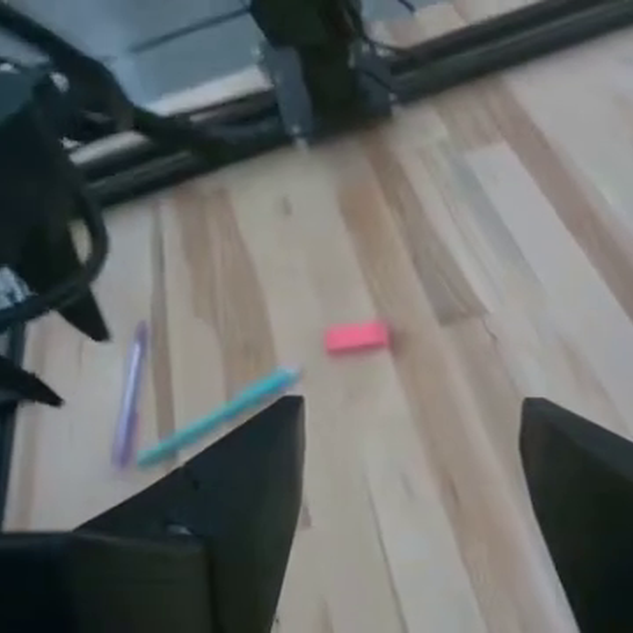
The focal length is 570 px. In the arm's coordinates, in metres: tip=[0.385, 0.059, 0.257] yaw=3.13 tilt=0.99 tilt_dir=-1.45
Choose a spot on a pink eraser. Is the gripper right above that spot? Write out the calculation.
Pink eraser: at (356, 336)
Where the gripper would land: (470, 622)
Error right in the picture ≈ -0.069 m
Error up in the picture ≈ 0.205 m
Picture right, in the arm's axes = (cos(yaw), sin(yaw)) = (cos(3.13), sin(3.13)) = (-1.000, 0.012)
Picture up, in the arm's axes = (-sin(yaw), cos(yaw)) = (-0.012, -1.000)
Move = error right · picture right + error up · picture up = -0.069 · (-1.000, 0.012) + 0.205 · (-0.012, -1.000) = (0.067, -0.206) m
New position = tip + move = (0.385, 0.059) + (0.067, -0.206) = (0.452, -0.147) m
Distance to move = √(0.067² + (-0.206)²) = 0.217 m
Lined up (within 0.02 m)? 0.217 ≥ 0.02, so no
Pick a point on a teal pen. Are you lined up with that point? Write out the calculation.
Teal pen: at (282, 378)
Where the gripper would land: (470, 622)
Error right in the picture ≈ -0.129 m
Error up in the picture ≈ 0.174 m
Picture right, in the arm's axes = (cos(yaw), sin(yaw)) = (cos(3.13), sin(3.13)) = (-1.000, 0.012)
Picture up, in the arm's axes = (-sin(yaw), cos(yaw)) = (-0.012, -1.000)
Move = error right · picture right + error up · picture up = -0.129 · (-1.000, 0.012) + 0.174 · (-0.012, -1.000) = (0.127, -0.176) m
New position = tip + move = (0.385, 0.059) + (0.127, -0.176) = (0.512, -0.117) m
Distance to move = √(0.127² + (-0.176)²) = 0.217 m
Lined up (within 0.02 m)? 0.217 ≥ 0.02, so no
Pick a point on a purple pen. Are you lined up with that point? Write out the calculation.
Purple pen: at (125, 422)
Where the gripper would land: (470, 622)
Error right in the picture ≈ -0.259 m
Error up in the picture ≈ 0.147 m
Picture right, in the arm's axes = (cos(yaw), sin(yaw)) = (cos(3.13), sin(3.13)) = (-1.000, 0.012)
Picture up, in the arm's axes = (-sin(yaw), cos(yaw)) = (-0.012, -1.000)
Move = error right · picture right + error up · picture up = -0.259 · (-1.000, 0.012) + 0.147 · (-0.012, -1.000) = (0.257, -0.150) m
New position = tip + move = (0.385, 0.059) + (0.257, -0.150) = (0.642, -0.091) m
Distance to move = √(0.257² + (-0.150)²) = 0.298 m
Lined up (within 0.02 m)? 0.298 ≥ 0.02, so no
